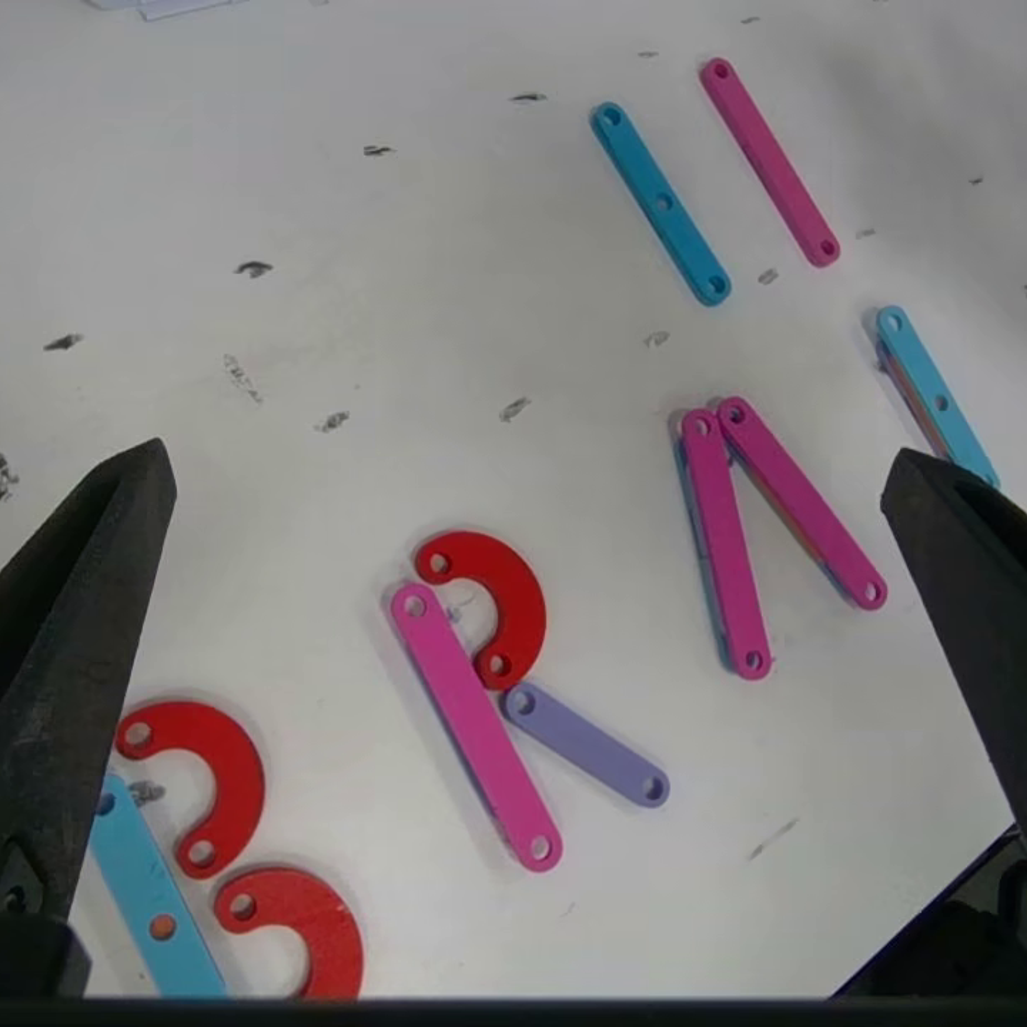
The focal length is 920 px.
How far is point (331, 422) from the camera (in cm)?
40.1
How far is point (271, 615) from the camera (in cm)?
37.6
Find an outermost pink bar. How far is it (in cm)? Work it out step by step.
Pixel: (703, 444)
Edge pixels: (695, 411), (754, 679)
Apparent size = sqrt((754 - 695)**2 + (679 - 411)**2) = 274 px
Actual size ~ 13.1 cm
Depth = focal length * actual size / apparent size = 920 * 13.1 / 274 = 44.0 cm
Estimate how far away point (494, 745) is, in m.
0.381
